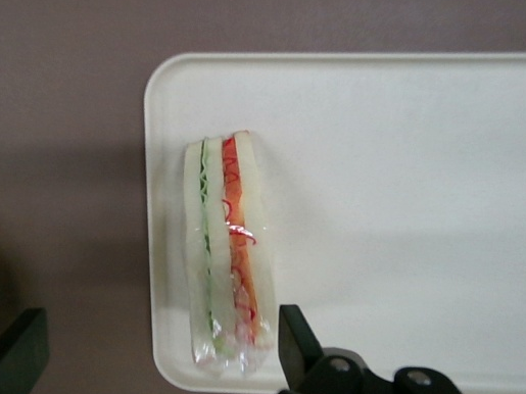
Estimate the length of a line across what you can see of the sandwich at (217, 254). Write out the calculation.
Actual span ≈ 5.3 cm
Edge pixels: (185, 257), (269, 251)
Span in pixels = √((269 − 185)² + (257 − 251)²) = 84 px
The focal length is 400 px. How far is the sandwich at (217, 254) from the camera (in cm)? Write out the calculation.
Distance from the camera = focal length × actual span / span in pixels = 400 × 5.3 / 84 = 25.2 cm
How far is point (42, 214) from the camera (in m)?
0.320
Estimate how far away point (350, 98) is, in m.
0.283
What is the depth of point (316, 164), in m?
0.294
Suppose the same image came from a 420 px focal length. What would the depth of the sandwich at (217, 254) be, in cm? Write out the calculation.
Distance from the camera = focal length × actual span / span in pixels = 420 × 5.3 / 84 = 26.5 cm
